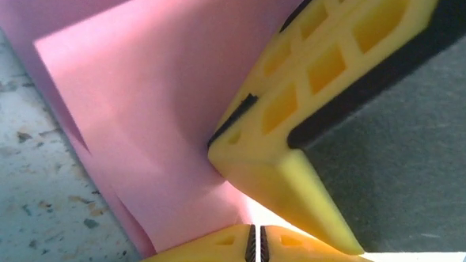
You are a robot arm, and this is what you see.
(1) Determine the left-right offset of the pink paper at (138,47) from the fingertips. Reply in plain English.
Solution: It's 2.8 centimetres left.
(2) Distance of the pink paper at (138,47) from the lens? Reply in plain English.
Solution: 7.1 centimetres or so.
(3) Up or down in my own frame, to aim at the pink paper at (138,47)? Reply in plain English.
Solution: Head up to aim at the pink paper at (138,47).
